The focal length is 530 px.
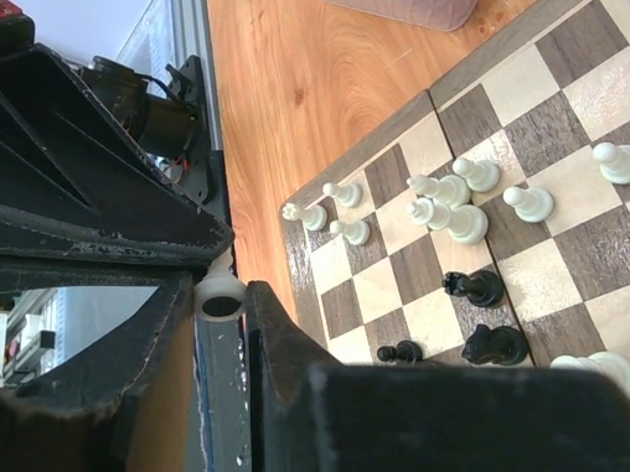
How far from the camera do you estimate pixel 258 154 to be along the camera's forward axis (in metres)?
0.484

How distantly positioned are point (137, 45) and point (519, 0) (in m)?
0.633

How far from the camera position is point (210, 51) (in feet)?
1.957

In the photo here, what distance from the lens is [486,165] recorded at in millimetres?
272

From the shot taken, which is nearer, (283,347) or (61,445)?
(61,445)

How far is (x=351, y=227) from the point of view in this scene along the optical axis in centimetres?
33.0

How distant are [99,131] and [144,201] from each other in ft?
0.088

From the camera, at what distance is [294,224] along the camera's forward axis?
38.7 cm

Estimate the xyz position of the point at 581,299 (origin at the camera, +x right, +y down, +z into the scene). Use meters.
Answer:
(0.108, 0.026, 0.237)

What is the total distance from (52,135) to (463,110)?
8.59 inches

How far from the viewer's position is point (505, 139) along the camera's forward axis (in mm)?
274

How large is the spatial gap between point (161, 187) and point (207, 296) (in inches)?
1.40

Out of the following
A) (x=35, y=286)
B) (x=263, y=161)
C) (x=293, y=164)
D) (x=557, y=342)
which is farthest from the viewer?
(x=263, y=161)

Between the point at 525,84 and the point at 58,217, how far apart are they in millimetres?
230

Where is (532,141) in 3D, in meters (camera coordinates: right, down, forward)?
(0.100, -0.044, 0.263)

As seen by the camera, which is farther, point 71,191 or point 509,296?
point 509,296

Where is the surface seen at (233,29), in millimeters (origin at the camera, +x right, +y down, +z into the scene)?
(-88, -224, 563)

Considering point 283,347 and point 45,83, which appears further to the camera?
point 45,83

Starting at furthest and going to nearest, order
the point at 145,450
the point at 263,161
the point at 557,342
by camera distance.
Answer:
the point at 263,161
the point at 557,342
the point at 145,450

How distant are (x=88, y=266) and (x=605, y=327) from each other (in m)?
0.199

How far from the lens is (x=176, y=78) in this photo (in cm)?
60.5

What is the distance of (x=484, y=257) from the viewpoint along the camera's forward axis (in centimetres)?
27.1

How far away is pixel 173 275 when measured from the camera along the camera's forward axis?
0.138m
